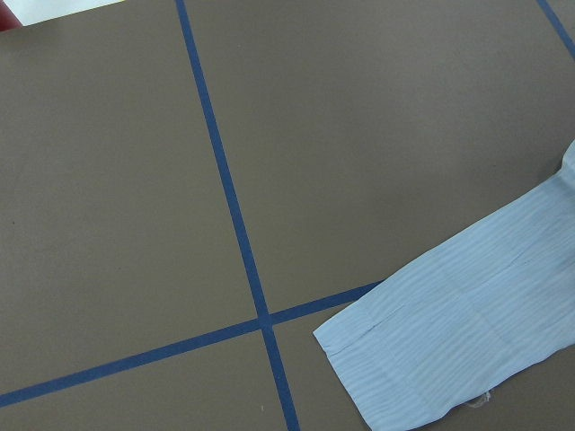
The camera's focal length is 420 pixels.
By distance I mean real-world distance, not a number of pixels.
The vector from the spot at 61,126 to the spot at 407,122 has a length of 0.36 m.
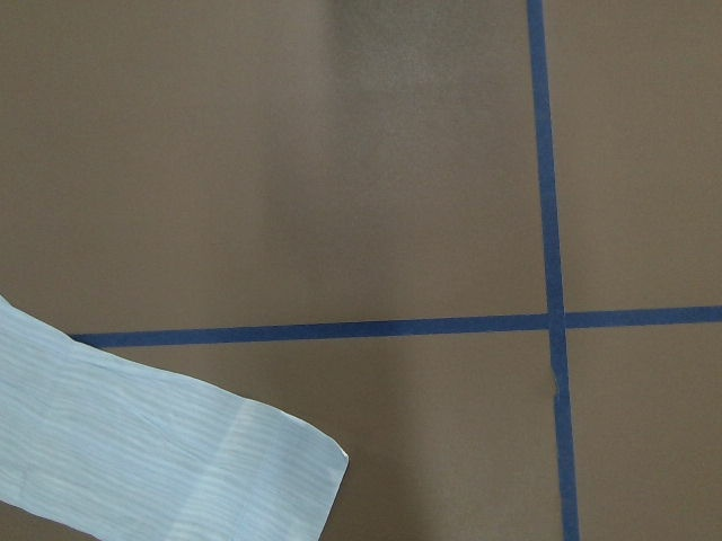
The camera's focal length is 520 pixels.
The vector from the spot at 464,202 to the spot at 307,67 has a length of 0.14 m.
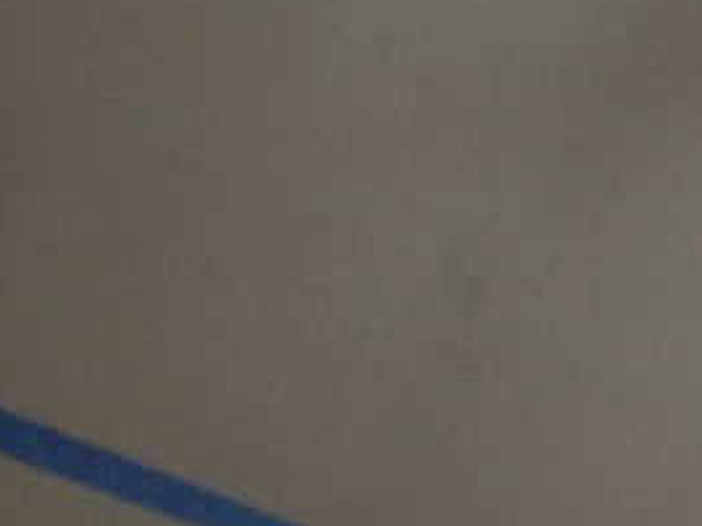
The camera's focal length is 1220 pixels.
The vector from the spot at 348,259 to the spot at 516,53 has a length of 0.09 m.
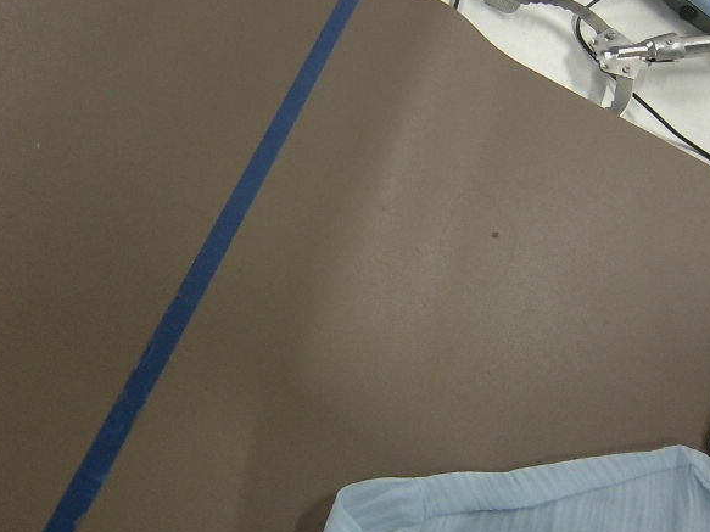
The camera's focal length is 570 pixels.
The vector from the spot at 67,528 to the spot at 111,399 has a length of 0.05 m.
